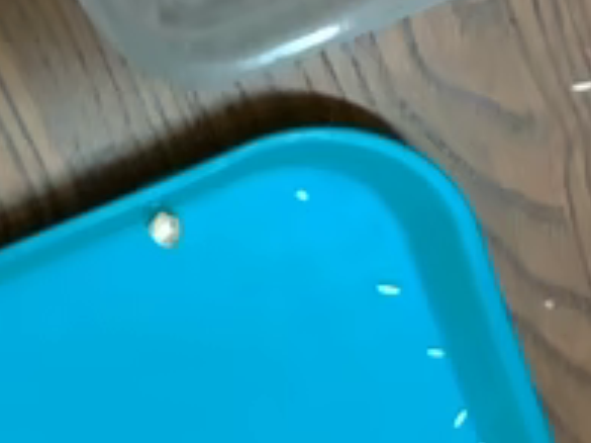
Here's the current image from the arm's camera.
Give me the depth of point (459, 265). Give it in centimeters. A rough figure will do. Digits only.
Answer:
29
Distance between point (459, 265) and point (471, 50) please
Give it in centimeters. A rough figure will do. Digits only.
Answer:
6
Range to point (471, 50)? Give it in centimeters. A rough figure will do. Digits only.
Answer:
28
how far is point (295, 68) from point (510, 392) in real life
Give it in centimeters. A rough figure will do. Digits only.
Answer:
11
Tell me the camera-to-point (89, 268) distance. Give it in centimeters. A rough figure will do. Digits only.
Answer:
27
